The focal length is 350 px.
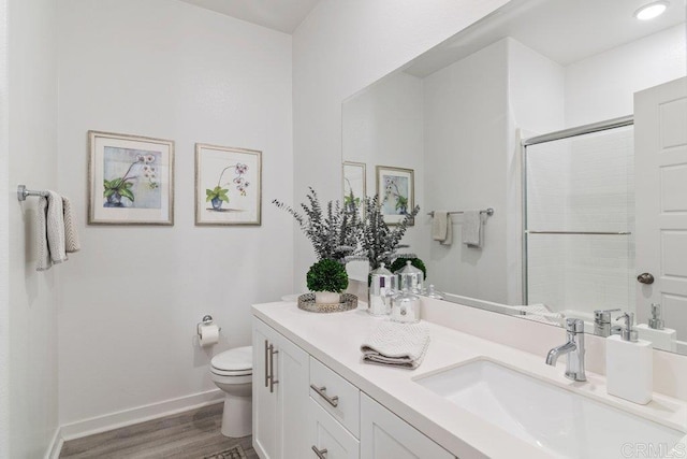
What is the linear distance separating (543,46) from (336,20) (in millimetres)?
1505

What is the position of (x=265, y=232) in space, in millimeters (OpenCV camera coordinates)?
(-608, 25, 2717)

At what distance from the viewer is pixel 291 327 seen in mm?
1426

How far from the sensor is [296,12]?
99.5 inches

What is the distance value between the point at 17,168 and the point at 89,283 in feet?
3.59

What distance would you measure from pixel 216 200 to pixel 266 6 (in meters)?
1.41

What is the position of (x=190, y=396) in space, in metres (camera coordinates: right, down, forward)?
(-1.06, 1.16, 2.42)

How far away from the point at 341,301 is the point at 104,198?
1.63 m

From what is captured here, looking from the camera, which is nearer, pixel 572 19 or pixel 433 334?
pixel 572 19

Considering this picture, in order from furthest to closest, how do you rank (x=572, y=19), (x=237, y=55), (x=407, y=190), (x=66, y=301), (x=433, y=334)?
(x=237, y=55) → (x=66, y=301) → (x=407, y=190) → (x=433, y=334) → (x=572, y=19)

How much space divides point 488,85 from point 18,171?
1.77 meters

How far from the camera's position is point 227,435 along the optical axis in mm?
2082

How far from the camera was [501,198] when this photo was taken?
4.10 ft

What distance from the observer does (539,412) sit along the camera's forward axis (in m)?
0.91

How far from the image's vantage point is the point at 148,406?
2289 millimetres

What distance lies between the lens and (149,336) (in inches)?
91.0

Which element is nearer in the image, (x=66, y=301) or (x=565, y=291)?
(x=565, y=291)

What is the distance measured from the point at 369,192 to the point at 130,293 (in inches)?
66.3

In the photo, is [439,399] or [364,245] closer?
[439,399]

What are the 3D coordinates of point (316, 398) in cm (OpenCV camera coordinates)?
(-9, 57, 118)

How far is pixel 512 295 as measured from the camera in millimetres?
1212

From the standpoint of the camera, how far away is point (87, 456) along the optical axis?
192 centimetres

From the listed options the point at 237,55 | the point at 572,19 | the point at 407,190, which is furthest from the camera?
the point at 237,55
